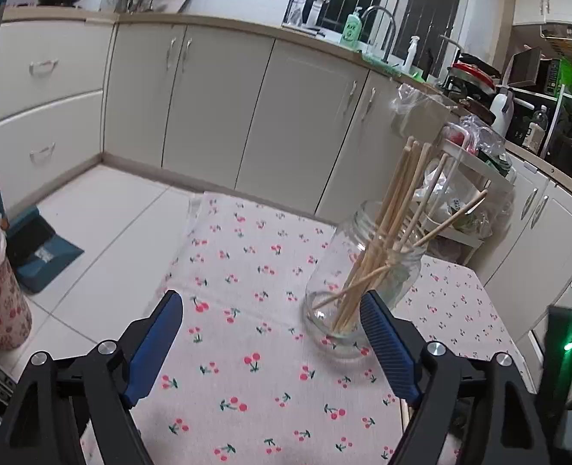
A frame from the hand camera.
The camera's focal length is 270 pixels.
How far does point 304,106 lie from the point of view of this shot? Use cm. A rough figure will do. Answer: 94 centimeters.
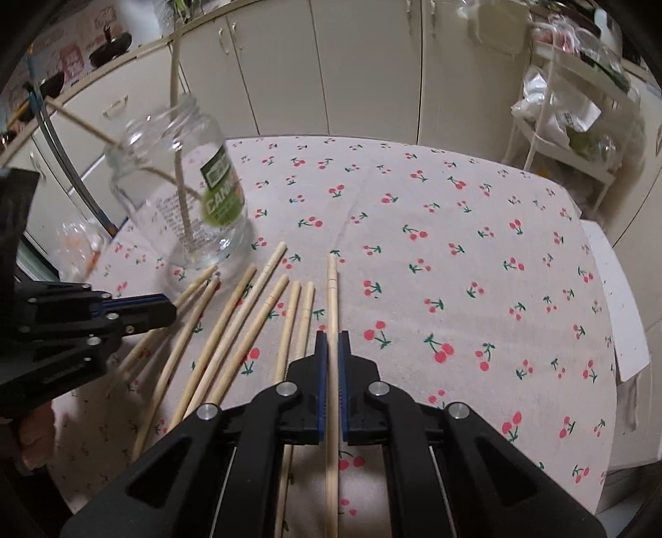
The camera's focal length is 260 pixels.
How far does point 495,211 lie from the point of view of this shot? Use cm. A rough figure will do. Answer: 18 centimeters.
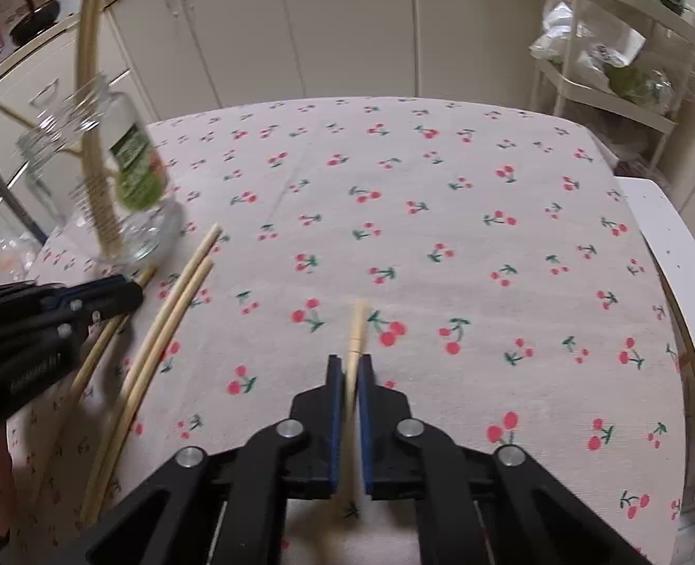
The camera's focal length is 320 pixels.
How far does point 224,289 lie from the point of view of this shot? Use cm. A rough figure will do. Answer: 16 centimeters.
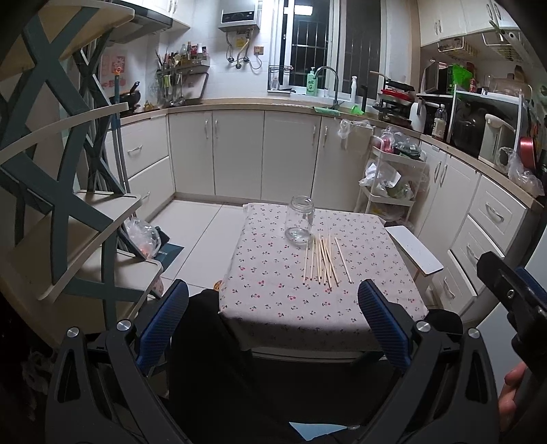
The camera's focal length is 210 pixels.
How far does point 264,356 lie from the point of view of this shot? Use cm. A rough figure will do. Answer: 69 centimeters.
